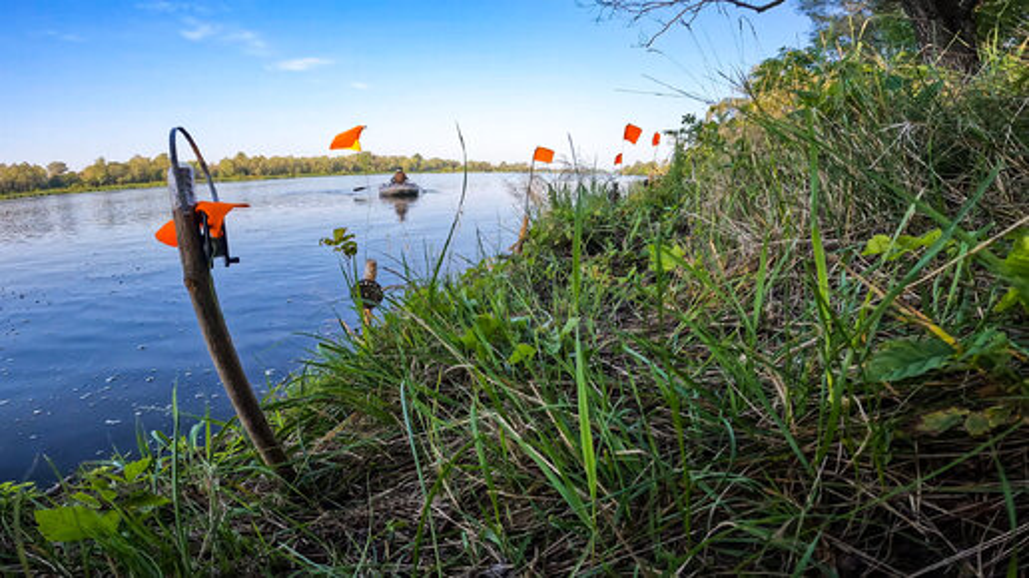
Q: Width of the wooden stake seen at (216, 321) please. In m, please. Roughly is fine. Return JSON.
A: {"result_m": 0.03}
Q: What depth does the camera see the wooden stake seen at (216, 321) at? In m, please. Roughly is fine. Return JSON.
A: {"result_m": 0.82}
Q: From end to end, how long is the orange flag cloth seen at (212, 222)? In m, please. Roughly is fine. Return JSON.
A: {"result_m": 0.12}
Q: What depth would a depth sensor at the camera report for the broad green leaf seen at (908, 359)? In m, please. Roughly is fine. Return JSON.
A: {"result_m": 0.61}
